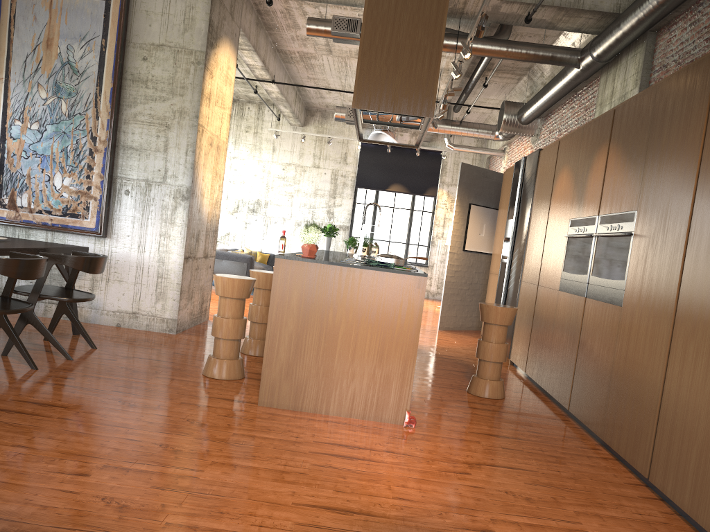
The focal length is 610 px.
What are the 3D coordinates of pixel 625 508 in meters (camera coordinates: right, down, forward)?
(1.70, 1.40, 3.86)

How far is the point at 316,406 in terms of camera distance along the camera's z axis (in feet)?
16.6

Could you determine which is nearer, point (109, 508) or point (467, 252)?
point (109, 508)

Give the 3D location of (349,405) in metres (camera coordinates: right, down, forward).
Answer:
(-0.05, 0.99, 5.05)

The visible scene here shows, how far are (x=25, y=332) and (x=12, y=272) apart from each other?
7.73ft

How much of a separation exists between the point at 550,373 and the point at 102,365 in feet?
15.1

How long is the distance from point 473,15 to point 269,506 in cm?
725

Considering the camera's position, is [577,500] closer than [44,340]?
Yes

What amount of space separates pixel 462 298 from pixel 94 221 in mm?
6799

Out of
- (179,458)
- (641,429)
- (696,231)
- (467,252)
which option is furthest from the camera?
(467,252)

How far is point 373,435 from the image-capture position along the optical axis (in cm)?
468

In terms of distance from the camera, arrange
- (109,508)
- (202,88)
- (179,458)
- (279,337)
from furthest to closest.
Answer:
(202,88), (279,337), (179,458), (109,508)

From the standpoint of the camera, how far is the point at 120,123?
759cm

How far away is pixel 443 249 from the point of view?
18650 millimetres

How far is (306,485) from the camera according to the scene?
11.7 feet

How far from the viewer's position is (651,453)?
4257mm

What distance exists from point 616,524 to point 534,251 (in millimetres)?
4890

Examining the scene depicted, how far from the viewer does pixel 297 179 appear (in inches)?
735

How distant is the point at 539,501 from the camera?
3.79m

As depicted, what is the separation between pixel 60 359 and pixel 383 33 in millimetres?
4134

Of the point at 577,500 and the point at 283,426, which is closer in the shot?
the point at 577,500

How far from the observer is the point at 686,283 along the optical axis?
406cm

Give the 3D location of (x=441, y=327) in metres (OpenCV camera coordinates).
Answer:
(1.61, 0.78, 11.49)
